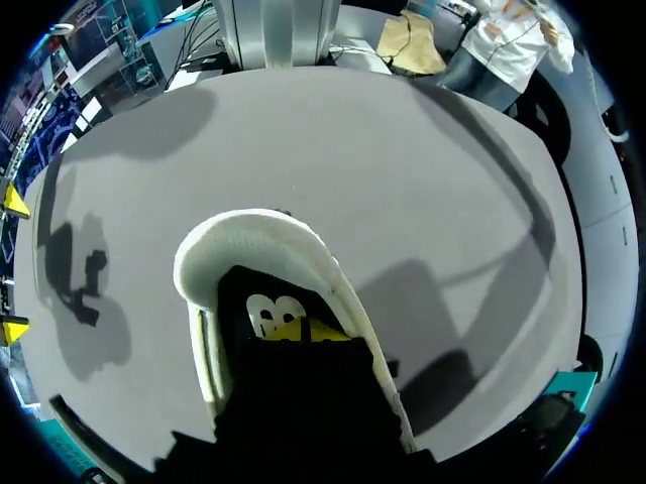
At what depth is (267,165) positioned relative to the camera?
18.6 cm

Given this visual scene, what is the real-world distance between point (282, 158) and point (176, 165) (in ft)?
0.38

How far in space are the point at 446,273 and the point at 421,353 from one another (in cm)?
7.9

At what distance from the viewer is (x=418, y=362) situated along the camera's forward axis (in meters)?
0.15

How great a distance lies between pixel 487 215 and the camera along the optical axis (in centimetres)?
20.0

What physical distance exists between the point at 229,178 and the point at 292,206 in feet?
0.21

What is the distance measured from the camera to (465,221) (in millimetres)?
193

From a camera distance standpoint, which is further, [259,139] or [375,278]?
[259,139]

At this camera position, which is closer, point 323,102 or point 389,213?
point 389,213

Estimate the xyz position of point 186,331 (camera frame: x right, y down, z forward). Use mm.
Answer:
(-109, 76, 144)

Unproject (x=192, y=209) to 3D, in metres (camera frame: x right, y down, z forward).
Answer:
(-0.113, -0.029, 0.170)

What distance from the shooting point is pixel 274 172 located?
18.4cm

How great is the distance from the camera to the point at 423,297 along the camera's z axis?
169 mm

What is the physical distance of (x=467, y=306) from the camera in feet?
0.56

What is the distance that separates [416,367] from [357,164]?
199mm

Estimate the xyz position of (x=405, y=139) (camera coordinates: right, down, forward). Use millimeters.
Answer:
(102, -117, 211)

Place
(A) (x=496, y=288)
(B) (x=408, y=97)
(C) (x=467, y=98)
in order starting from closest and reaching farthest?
(A) (x=496, y=288) < (B) (x=408, y=97) < (C) (x=467, y=98)

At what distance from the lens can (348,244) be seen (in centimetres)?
17.5

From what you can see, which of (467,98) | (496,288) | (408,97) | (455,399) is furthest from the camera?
(467,98)

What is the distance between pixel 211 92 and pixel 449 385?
0.45 m

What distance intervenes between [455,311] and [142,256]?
0.31 m

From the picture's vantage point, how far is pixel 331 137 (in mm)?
200
